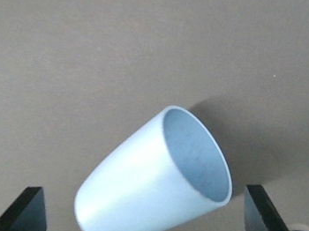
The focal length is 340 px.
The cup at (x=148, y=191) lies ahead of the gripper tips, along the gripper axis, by 1.6 inches.
